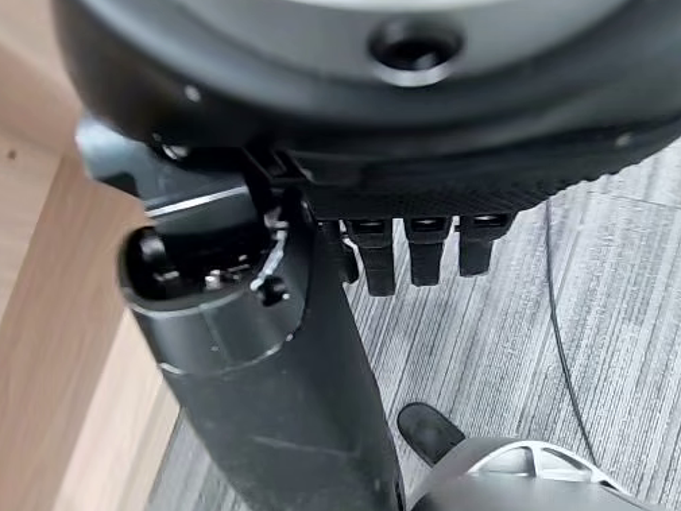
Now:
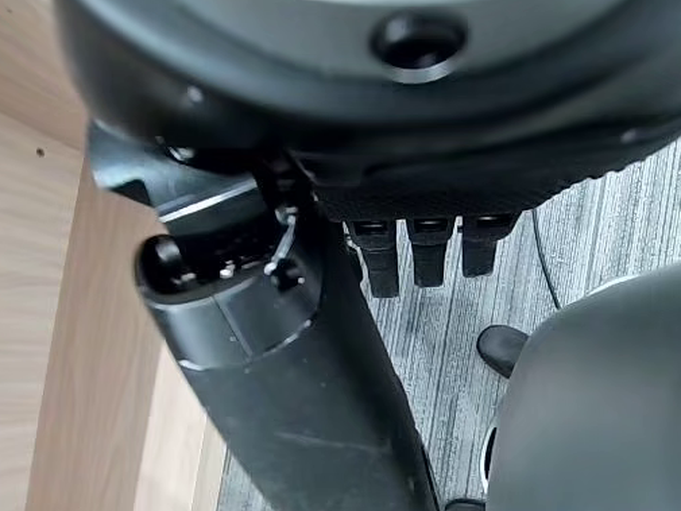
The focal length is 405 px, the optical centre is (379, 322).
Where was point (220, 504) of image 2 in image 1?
out of view
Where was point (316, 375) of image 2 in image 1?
moved
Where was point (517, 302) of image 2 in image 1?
[462, 384]
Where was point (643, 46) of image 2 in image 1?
on the gripper
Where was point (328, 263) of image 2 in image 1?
on the gripper
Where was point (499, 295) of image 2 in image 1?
[446, 374]
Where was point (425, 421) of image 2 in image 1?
hidden
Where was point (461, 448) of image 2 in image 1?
out of view
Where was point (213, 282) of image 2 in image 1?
on the gripper
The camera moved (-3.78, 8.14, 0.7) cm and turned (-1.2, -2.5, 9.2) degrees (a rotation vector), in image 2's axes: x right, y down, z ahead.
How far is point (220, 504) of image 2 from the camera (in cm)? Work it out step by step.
Match in image 1: out of view, so can't triangulate
Depth: about 66.5 cm
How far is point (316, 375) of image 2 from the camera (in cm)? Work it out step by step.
Match in image 1: it moved, so can't triangulate
Depth: about 6.8 cm
